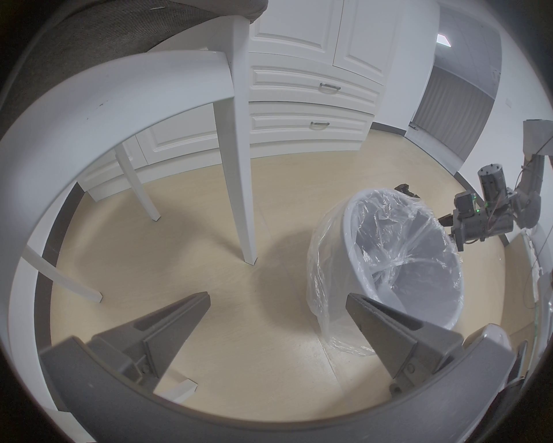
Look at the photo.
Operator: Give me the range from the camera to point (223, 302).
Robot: 12.1 in
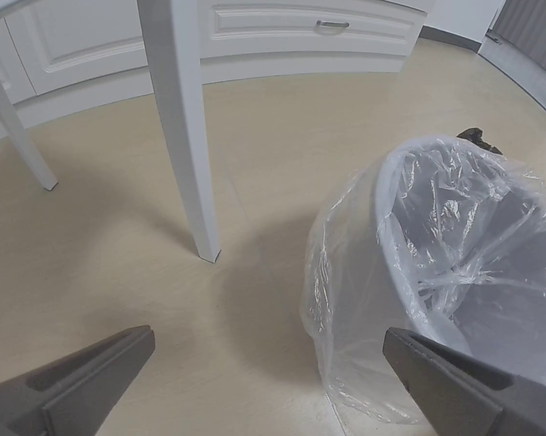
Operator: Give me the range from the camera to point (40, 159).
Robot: 13.6 in
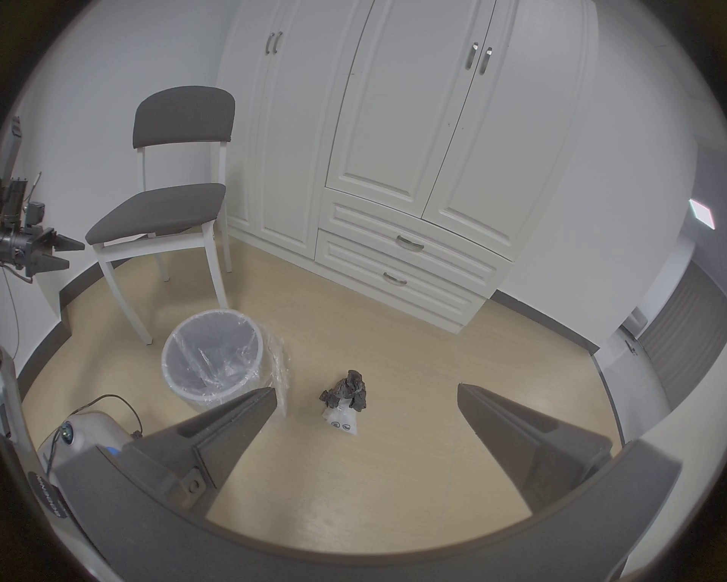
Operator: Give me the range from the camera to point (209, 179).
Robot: 39.9 in
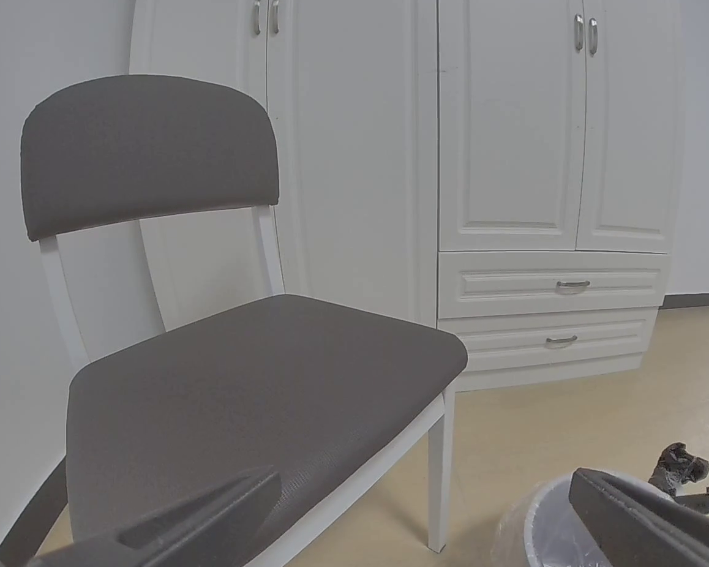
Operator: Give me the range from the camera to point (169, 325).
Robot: 35.4 in
